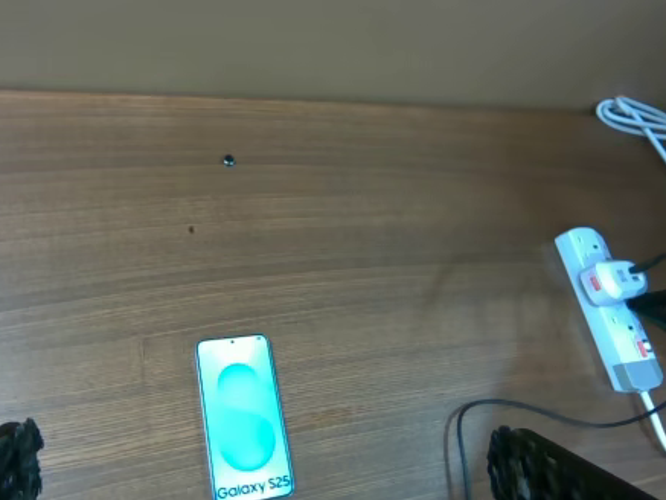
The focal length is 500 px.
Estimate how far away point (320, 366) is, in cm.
48.5
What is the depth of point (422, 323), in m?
0.535
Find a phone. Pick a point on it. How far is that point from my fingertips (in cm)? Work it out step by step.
Where the fingertips would meet: at (268, 450), depth ≈ 9.5 cm
Phone: at (250, 467), depth ≈ 42.6 cm
Ahead = object depth - fingertip depth = 42.6 - 9.5 = 33.1 cm
Right of the fingertips ≈ -1.9 cm
Down from the fingertips ≈ 13.2 cm
Total distance = √(ahead² + right² + down²) = √(33.1² + (-1.9)² + 13.2²) = 35.7 cm
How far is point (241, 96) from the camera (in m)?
0.590
